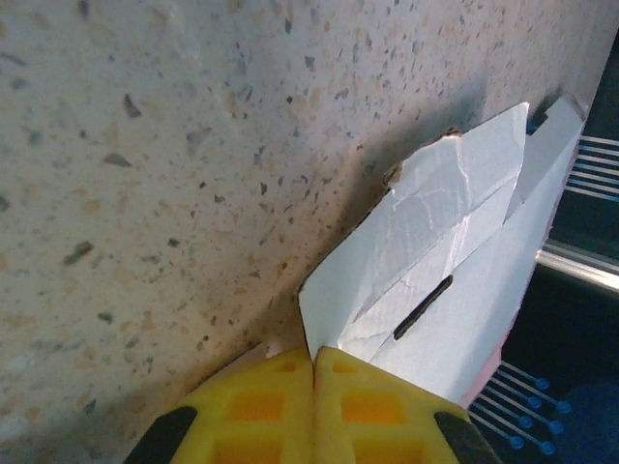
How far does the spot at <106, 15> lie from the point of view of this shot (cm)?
Around 4.6 cm.
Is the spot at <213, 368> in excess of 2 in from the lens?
yes
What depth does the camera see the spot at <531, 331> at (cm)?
It's roughly 70.5 cm from the lens.
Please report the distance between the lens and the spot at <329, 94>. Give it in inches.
Maybe 3.2 in.
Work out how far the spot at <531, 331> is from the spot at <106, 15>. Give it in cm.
Roughly 82.3 cm in a straight line.
